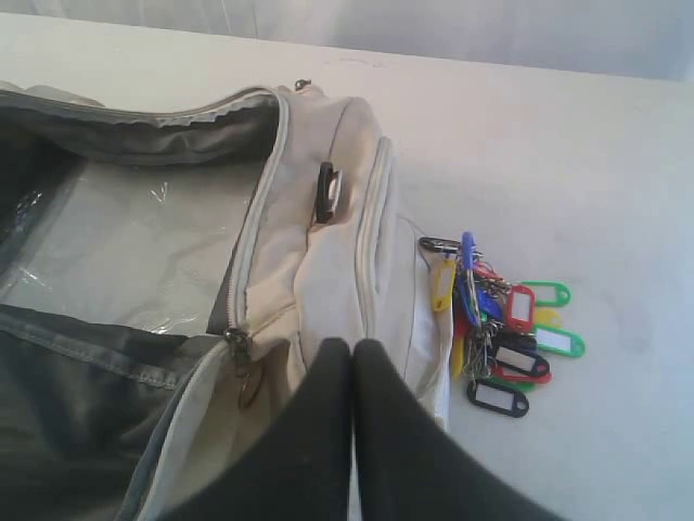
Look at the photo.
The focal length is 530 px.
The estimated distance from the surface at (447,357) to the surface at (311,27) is 610 millimeters.
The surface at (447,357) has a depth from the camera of 414 millimeters.
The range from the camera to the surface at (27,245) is 473 millimeters.
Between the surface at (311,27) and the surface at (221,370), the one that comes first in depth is the surface at (221,370).
